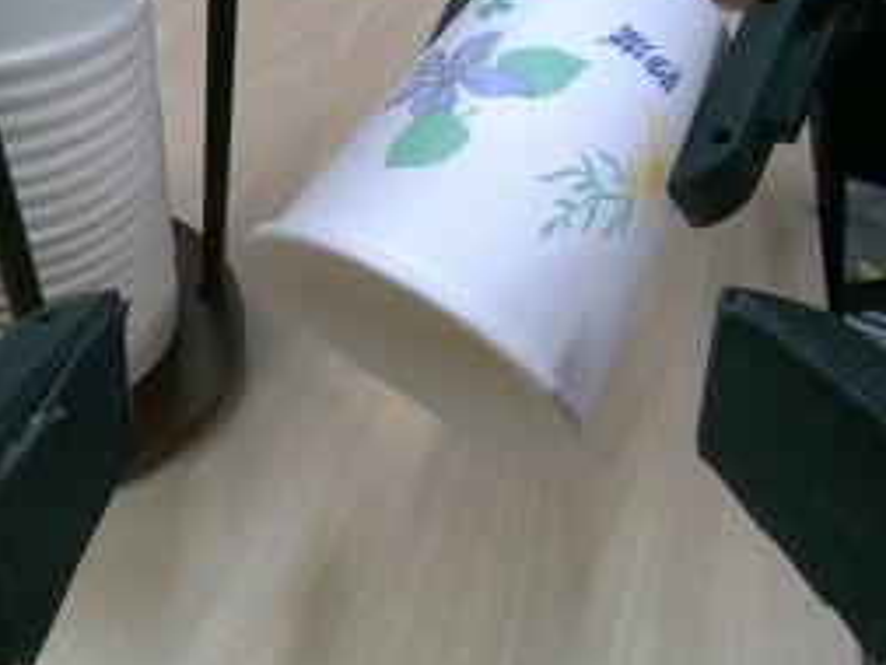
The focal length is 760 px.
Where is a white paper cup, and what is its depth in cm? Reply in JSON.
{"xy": [460, 253], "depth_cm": 10.8}
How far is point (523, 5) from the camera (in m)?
0.133
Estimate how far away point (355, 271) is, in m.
0.111
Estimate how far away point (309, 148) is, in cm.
31.0
